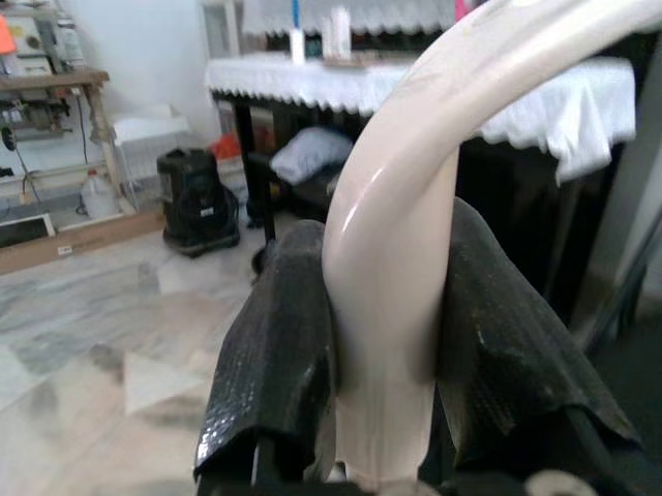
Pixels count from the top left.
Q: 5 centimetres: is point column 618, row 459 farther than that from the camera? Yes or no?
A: yes
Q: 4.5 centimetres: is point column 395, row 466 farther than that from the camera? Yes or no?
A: yes
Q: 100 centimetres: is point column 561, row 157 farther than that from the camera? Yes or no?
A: no
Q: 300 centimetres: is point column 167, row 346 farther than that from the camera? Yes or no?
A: no
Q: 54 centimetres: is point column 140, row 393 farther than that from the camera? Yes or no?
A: yes
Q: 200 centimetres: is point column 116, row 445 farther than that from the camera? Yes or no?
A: no
